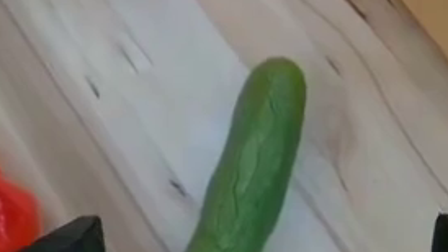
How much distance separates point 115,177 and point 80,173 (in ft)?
0.06

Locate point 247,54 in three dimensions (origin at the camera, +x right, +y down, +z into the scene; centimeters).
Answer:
(1.4, -4.2, 32.0)

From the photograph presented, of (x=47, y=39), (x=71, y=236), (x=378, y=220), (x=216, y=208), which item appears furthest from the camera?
(x=47, y=39)

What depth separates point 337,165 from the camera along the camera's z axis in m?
0.30

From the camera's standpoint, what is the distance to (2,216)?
23.5cm

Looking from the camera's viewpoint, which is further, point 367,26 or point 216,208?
point 367,26

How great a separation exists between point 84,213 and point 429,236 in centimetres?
19.2

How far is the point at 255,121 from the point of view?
0.883 feet

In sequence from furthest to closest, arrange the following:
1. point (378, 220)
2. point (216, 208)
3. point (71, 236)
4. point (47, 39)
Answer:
1. point (47, 39)
2. point (378, 220)
3. point (216, 208)
4. point (71, 236)

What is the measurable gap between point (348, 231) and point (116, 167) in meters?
0.13

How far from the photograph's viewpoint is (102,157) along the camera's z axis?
0.30 m

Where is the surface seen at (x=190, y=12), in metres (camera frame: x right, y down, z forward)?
(-0.021, -0.069, 0.326)

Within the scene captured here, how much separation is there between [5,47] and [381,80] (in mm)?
225

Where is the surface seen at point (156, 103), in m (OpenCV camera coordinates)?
(-0.040, -0.012, 0.309)

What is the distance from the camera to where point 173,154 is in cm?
30.0

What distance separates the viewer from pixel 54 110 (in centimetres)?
30.5

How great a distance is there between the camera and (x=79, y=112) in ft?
1.00

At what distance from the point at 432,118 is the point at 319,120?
0.07m

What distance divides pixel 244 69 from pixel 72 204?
125mm

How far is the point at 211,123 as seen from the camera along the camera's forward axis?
306 millimetres

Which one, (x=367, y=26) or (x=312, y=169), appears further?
(x=367, y=26)

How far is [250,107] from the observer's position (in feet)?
0.90

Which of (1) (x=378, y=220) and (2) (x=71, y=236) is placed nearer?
(2) (x=71, y=236)
